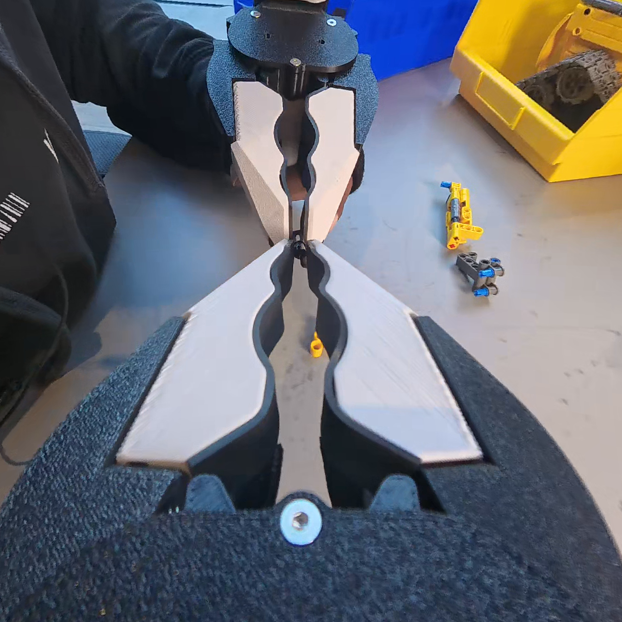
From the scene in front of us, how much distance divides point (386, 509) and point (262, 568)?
20mm

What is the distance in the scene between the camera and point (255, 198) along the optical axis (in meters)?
0.168

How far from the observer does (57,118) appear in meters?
0.207

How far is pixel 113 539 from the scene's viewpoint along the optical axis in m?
0.052

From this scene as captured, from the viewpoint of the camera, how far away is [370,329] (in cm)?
9.3

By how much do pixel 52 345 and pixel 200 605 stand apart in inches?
8.07

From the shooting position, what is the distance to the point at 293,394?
0.223 meters

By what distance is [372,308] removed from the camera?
9.9cm

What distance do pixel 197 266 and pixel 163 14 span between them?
0.751ft

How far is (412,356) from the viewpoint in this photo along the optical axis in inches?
3.37

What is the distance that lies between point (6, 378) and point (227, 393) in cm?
19.8

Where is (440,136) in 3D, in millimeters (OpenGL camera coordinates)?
(141, 192, -392)

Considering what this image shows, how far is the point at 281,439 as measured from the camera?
0.685 feet

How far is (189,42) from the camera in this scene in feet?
0.933

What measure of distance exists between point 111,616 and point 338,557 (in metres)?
0.027

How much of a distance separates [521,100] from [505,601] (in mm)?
418

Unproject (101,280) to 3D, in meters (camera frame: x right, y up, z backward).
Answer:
(-0.147, 0.023, -0.258)

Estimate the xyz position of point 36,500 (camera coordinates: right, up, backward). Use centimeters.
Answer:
(-4.2, -2.9, -5.9)
